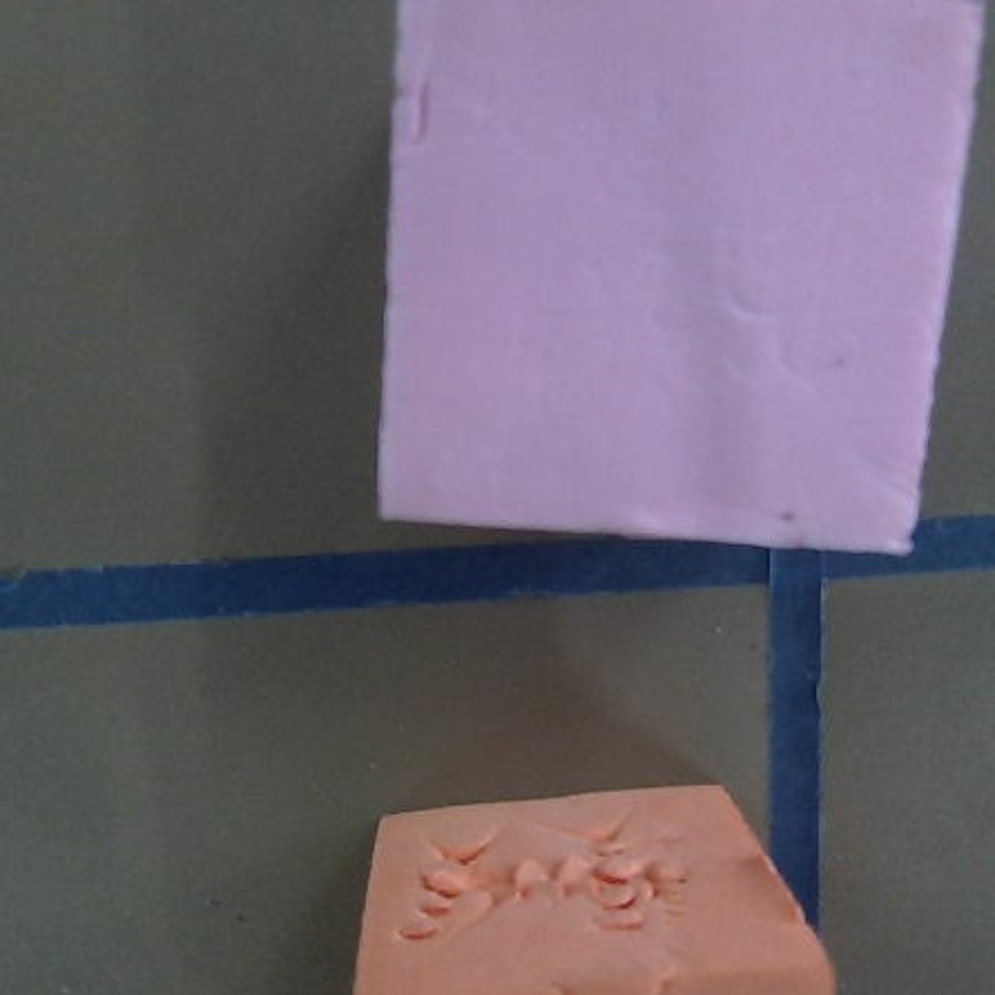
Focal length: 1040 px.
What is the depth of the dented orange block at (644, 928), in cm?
14.4
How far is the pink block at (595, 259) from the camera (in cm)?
11.5
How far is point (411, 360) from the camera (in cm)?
11.2
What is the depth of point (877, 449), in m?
0.118
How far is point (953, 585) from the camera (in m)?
0.185
